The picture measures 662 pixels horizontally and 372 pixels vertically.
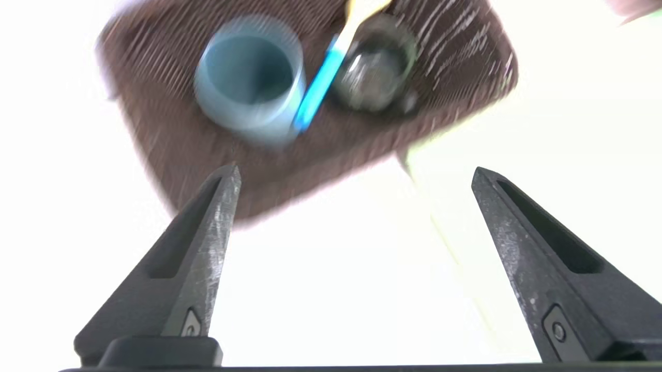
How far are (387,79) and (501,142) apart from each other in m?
0.136

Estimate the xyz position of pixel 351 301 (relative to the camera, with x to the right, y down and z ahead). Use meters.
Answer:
(0.021, 0.113, 0.333)

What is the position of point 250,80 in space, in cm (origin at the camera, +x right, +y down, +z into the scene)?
(-8.0, -10.7, 33.0)

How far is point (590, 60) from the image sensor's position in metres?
0.354

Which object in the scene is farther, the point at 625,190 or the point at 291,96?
the point at 625,190

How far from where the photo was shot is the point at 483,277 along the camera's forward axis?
32.9cm

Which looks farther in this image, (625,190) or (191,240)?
(625,190)

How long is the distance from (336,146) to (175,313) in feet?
0.965

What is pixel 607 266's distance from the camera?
0.249 feet

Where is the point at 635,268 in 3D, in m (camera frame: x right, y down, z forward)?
(0.299, 0.078, 0.323)

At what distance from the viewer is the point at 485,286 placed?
32.7 centimetres

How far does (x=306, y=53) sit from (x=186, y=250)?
1.067 ft

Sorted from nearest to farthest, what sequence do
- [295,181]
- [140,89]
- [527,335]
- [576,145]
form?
[295,181] → [140,89] → [527,335] → [576,145]

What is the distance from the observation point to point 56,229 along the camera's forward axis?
1.174 feet

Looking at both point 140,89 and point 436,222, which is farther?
point 436,222

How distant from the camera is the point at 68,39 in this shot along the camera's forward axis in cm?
39.0

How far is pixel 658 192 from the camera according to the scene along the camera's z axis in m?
0.332

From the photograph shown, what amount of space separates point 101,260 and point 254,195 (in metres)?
0.225

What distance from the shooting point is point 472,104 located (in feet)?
0.831

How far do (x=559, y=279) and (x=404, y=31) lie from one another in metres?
0.332

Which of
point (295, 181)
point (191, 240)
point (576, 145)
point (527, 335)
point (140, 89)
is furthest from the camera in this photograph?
point (576, 145)

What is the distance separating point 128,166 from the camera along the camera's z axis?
36.4 cm

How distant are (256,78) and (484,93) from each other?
8.33 inches
